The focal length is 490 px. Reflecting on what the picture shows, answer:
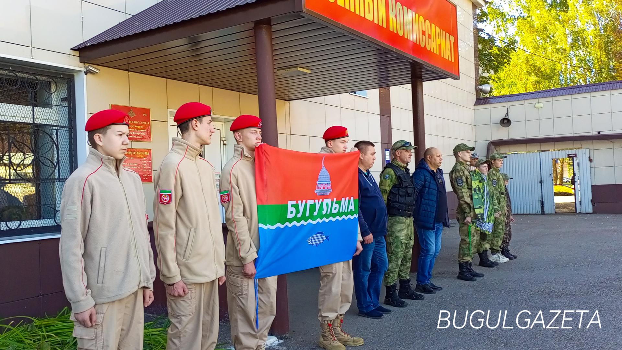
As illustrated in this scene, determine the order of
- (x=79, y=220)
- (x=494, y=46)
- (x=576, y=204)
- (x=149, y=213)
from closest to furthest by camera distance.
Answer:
(x=79, y=220)
(x=149, y=213)
(x=576, y=204)
(x=494, y=46)

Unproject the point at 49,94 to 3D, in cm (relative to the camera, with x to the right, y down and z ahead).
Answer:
(-288, -89, 545)

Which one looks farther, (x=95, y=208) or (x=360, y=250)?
(x=360, y=250)

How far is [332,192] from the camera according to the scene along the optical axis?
4953 millimetres

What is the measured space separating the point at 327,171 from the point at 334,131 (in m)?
0.50

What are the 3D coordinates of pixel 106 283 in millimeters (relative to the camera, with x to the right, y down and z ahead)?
(-1164, 619, 2811)

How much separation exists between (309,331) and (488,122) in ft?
52.2

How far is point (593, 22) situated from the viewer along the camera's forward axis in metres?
27.8

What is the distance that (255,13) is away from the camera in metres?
4.76

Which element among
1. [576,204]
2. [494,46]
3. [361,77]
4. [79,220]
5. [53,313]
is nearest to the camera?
[79,220]

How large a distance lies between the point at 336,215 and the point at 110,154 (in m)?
2.51

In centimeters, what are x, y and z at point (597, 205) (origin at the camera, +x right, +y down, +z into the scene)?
(991, 106, 1709)

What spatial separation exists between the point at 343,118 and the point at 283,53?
4.56 meters

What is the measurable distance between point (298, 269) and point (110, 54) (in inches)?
123

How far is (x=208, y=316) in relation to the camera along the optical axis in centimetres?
349

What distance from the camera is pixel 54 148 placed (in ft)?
17.8

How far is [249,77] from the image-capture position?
7129 millimetres

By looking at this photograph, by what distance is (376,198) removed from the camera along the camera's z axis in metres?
5.57

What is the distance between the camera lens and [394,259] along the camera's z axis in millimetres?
6043

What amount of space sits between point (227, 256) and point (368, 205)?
202cm

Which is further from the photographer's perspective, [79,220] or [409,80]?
[409,80]

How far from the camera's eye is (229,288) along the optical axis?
13.3 feet

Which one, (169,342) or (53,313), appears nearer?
(169,342)
